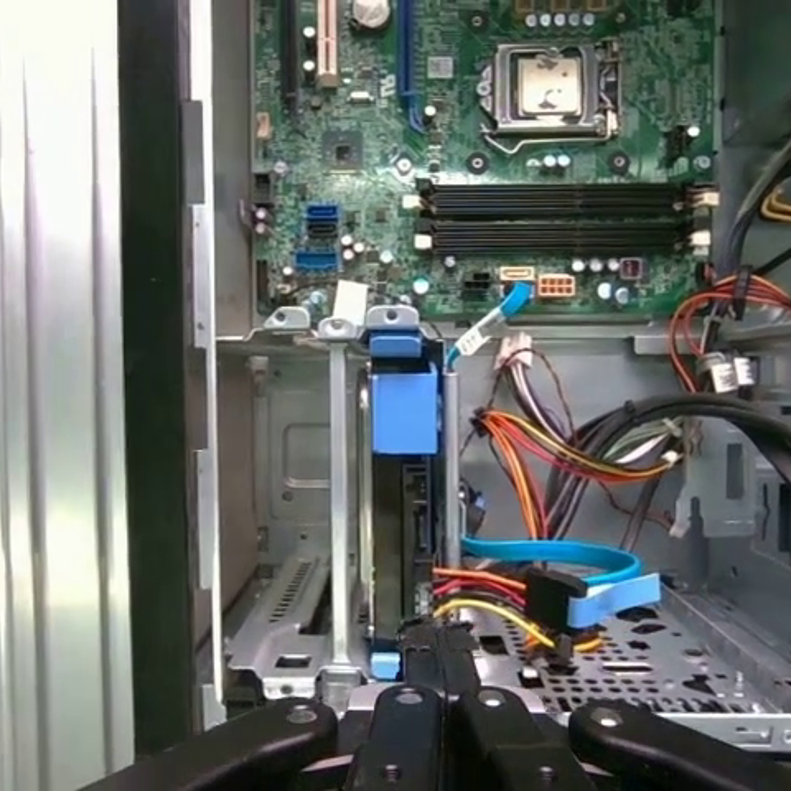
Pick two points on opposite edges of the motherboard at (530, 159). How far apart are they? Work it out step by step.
Physical span ≈ 24.7 cm
Edges: (254, 159), (714, 159)
Span in the image = 714 − 254 = 460 px
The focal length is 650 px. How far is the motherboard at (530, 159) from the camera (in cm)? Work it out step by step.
Distance = focal length × physical span ÷ span in the image = 650 × 24.7 ÷ 460 = 34.9 cm
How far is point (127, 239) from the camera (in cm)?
19.8
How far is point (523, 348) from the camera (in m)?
0.331
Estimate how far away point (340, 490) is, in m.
0.219
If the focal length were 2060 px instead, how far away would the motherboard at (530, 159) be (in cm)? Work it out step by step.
Distance = focal length × physical span ÷ span in the image = 2060 × 24.7 ÷ 460 = 110.6 cm
